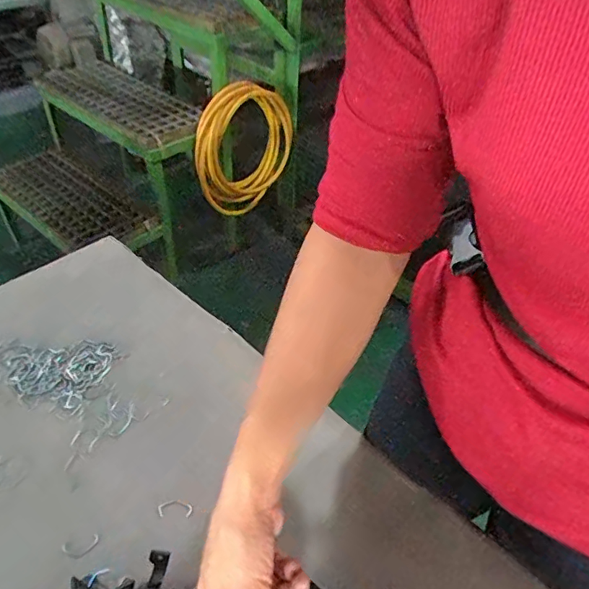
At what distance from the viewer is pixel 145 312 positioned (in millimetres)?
772

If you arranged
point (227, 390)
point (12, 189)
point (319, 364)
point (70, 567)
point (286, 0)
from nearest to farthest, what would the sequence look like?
point (319, 364) → point (70, 567) → point (227, 390) → point (286, 0) → point (12, 189)

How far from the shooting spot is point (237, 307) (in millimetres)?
2004

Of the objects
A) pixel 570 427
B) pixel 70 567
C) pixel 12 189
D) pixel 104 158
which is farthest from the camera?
pixel 104 158

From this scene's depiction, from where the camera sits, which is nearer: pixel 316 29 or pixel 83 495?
pixel 83 495

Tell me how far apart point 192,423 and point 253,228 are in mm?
1416

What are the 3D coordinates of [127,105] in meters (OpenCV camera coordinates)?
(-0.531, -0.602, 1.581)

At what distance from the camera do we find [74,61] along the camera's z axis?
2228mm

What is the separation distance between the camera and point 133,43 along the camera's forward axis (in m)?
2.439

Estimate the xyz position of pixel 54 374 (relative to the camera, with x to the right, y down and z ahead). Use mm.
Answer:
(-303, 102, 629)

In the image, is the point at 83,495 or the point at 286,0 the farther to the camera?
the point at 286,0

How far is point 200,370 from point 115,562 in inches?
9.41

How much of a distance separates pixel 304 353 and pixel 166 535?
0.894ft

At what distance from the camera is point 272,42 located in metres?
1.571

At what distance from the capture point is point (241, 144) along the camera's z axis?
177.6 cm

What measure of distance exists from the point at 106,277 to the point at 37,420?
11.26 inches

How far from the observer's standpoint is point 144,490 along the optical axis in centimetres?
53.4

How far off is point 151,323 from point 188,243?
3.412 ft

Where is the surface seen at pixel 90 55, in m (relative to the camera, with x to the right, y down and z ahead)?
(-0.941, -1.104, 2.297)

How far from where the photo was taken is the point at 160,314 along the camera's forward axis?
2.492 feet

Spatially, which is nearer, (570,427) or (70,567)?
(570,427)

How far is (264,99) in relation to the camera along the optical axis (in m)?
1.602

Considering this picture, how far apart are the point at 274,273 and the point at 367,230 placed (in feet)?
5.627
